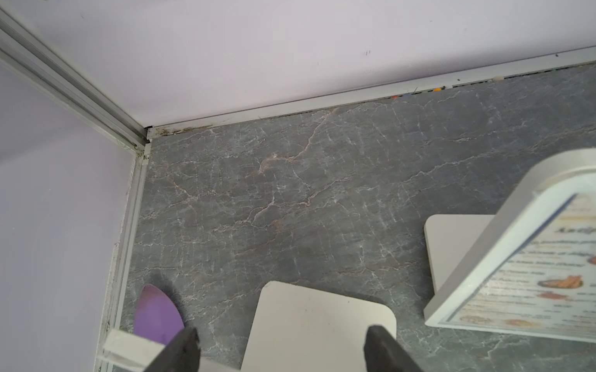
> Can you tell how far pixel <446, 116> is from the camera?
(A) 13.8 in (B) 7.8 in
(A)
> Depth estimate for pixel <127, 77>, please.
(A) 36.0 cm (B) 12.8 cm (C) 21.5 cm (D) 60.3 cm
(A)
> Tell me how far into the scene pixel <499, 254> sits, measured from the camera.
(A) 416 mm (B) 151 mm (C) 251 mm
(B)
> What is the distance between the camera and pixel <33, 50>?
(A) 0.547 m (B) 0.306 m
(B)
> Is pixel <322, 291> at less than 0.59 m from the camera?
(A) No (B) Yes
(B)
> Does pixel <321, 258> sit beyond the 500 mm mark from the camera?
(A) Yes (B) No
(B)
